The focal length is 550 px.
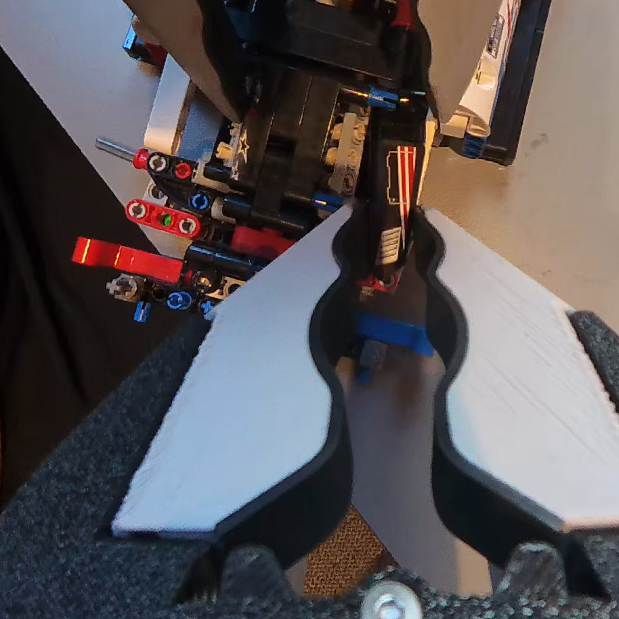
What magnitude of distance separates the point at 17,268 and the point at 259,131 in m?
0.205

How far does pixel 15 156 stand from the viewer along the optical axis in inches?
11.91

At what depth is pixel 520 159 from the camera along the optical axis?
188 millimetres

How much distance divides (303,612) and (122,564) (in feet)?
0.073

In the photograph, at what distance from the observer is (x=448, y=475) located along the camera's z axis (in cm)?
7.3

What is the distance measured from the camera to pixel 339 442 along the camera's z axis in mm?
75

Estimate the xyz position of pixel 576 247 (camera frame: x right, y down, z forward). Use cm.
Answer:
(10.0, -2.3, 18.7)

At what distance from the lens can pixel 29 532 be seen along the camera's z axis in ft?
0.231

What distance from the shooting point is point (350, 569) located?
0.669ft

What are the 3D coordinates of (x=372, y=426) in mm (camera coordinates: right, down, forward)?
(25, 41, 200)

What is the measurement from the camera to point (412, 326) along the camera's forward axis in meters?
0.177

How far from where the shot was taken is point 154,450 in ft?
0.255

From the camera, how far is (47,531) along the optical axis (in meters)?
0.070

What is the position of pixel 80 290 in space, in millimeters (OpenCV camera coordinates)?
(-114, -12, 308)
